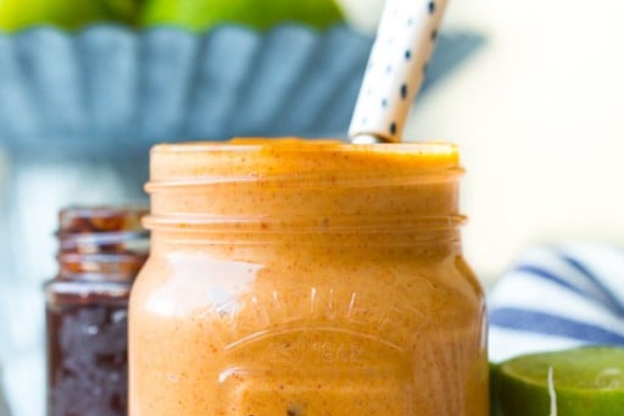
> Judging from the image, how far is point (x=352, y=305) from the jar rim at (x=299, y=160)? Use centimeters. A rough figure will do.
3 centimeters
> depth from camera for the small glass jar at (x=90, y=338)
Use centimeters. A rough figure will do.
44 centimeters
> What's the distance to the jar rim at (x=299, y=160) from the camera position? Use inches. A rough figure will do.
15 inches
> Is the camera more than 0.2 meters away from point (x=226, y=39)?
yes
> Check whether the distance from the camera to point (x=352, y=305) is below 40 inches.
yes
